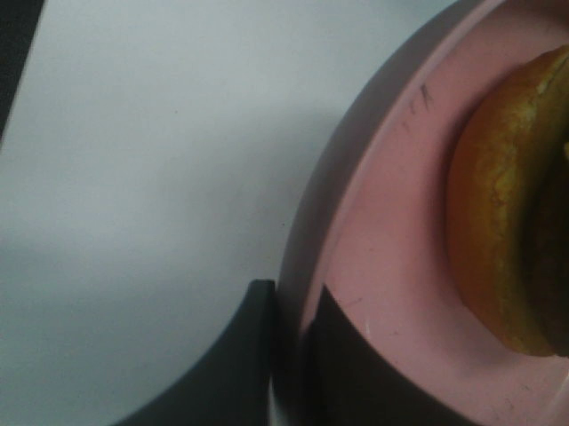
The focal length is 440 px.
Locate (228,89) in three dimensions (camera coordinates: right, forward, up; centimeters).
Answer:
(-3.0, 24.3, 5.8)

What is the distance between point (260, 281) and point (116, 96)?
14.2 cm

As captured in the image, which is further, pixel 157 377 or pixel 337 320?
pixel 157 377

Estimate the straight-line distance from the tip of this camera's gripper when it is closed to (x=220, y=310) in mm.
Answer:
147

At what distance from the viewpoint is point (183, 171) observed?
0.770ft

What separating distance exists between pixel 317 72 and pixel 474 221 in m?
0.17

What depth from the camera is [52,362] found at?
8.37 inches

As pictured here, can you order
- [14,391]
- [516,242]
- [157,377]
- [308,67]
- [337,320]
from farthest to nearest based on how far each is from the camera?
[308,67] → [157,377] → [14,391] → [516,242] → [337,320]

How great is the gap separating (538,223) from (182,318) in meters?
0.19

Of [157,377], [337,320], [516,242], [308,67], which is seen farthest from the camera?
[308,67]

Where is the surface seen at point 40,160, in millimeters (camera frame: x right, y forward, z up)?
(-108, 199, 16)

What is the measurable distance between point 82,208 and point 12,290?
4.6 cm

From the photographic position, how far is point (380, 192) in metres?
0.13

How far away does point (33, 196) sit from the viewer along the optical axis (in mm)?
199

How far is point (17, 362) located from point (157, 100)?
0.454 ft

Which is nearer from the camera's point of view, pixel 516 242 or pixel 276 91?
pixel 516 242

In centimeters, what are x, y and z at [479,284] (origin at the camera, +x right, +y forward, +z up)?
(5.6, 13.0, -2.6)

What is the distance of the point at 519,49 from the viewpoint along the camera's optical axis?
13.7 cm

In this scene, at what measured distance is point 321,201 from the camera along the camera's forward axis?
9.7 cm

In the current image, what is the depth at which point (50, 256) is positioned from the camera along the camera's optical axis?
0.21 m

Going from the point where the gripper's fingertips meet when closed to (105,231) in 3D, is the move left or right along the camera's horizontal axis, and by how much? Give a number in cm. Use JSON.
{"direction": "left", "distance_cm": 8.8}

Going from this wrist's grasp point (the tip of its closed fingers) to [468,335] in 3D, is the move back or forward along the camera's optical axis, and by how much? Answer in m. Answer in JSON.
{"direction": "forward", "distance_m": 0.032}

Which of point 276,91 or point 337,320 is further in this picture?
point 276,91

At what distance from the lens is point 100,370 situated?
0.23m

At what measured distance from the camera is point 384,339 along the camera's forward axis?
0.14 metres

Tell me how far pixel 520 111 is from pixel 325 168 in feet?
0.21

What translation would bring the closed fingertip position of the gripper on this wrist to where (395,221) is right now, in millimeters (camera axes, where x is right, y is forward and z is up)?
(33, 12, 24)
